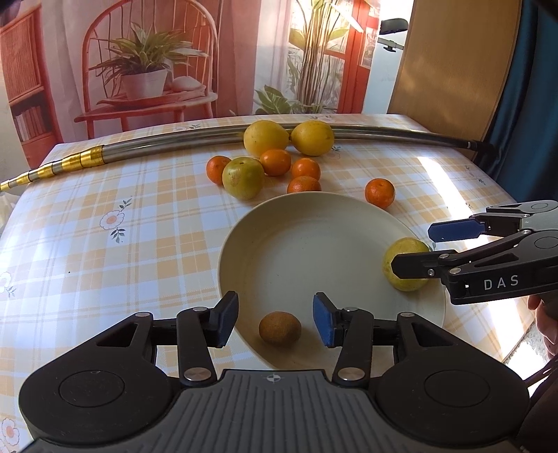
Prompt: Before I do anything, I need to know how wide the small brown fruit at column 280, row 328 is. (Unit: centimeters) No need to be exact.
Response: 3 cm

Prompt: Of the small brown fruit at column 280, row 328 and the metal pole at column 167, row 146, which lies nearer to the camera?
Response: the small brown fruit

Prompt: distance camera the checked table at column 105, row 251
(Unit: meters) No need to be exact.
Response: 0.22 m

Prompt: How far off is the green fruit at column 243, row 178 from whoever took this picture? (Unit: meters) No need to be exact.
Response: 0.26 m

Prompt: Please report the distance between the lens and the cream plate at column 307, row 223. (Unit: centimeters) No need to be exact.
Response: 26 cm

